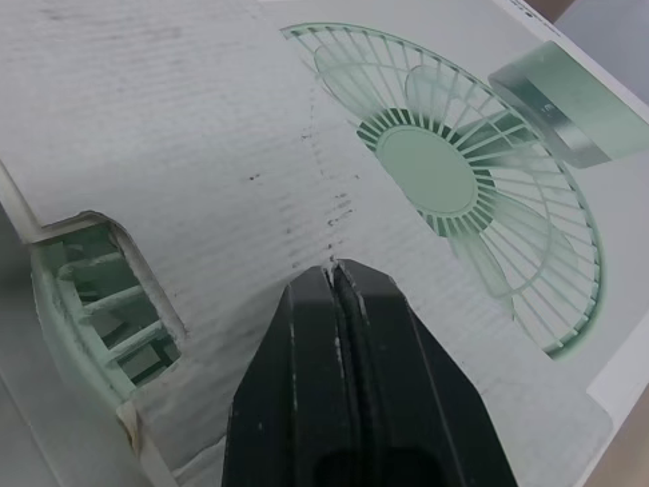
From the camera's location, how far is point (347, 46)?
0.519 feet

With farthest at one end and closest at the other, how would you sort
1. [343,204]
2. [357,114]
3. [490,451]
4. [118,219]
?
[357,114] → [343,204] → [118,219] → [490,451]

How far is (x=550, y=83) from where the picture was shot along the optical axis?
0.661 ft

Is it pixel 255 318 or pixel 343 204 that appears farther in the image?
pixel 343 204

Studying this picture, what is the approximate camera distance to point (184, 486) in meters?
0.077

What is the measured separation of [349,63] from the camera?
0.154m

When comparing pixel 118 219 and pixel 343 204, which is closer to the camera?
pixel 118 219

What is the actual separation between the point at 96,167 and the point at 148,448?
5.2 centimetres

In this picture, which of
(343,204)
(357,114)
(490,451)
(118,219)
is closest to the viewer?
(490,451)

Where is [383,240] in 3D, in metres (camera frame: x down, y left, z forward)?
(-0.001, -0.013, 0.118)

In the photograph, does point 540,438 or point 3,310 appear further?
point 3,310

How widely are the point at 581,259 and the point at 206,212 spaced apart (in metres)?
0.103

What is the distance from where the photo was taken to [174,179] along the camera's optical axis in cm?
10.3

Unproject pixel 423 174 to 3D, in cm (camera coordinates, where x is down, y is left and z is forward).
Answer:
(-1.8, -2.6, 14.0)

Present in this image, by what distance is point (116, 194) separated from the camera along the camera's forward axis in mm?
95

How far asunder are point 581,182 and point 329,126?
8.8 cm

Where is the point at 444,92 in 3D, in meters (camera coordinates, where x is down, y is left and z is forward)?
(-0.047, -0.037, 0.166)

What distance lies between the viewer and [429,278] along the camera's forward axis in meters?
0.118

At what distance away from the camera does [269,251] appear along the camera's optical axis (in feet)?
0.339

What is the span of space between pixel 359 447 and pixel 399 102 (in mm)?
114

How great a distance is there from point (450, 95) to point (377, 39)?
3.0 cm

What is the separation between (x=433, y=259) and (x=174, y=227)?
0.059m

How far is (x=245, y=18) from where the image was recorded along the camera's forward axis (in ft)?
0.455
